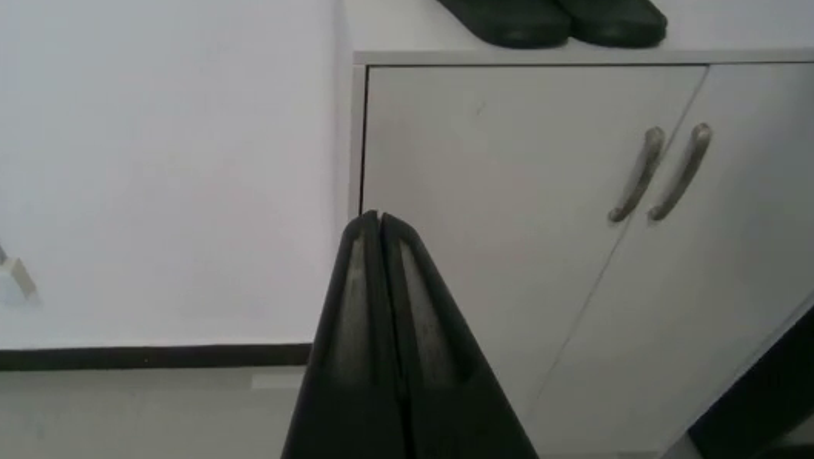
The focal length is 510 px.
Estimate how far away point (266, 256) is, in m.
0.709
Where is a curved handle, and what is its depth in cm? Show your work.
Location: (650, 157)
Endpoints: (618, 221), (661, 129)
Apparent size = √((661 - 618)² + (221 - 129)²) = 102 px
Real size ≈ 7.4 cm
Depth = focal length · real size / apparent size = 510 · 7.4 / 102 = 37.0 cm
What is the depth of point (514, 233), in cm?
39.4
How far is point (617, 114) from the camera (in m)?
0.330
